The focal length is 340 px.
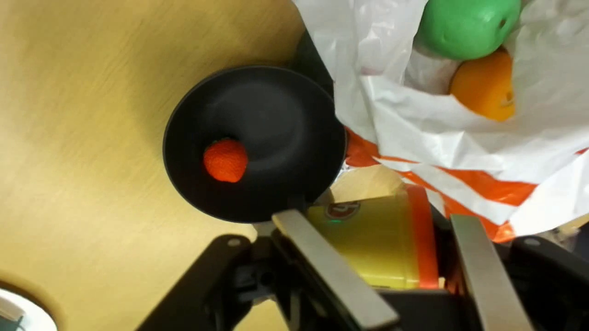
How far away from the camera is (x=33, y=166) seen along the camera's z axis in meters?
0.355

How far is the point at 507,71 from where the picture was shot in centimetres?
31.7

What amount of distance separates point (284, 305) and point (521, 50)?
0.976 ft

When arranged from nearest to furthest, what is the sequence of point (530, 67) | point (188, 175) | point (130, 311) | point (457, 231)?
point (457, 231)
point (530, 67)
point (188, 175)
point (130, 311)

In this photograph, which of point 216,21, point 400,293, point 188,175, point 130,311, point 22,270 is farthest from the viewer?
point 130,311

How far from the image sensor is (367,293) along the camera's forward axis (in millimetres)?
82

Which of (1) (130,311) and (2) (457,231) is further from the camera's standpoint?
(1) (130,311)

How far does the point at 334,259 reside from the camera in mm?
98

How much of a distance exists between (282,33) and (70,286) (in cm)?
44.3

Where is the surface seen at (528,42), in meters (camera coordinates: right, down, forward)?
(0.196, -0.106, 0.286)

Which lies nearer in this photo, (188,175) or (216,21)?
(216,21)

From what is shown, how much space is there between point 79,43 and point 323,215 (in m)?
0.286

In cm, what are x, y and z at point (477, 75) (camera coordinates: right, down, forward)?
(18.1, -9.2, 33.7)

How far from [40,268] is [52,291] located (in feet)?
0.165

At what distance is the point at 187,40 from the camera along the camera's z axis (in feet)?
1.028

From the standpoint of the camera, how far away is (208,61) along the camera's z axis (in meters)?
0.328

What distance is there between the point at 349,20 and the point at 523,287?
169mm

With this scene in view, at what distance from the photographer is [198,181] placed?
0.353 meters

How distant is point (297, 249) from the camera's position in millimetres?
103

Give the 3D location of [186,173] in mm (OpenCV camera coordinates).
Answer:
(-111, 6, 342)

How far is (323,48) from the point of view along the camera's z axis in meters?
0.236

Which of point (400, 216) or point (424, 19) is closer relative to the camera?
point (400, 216)

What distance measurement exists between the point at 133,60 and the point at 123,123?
6.9cm
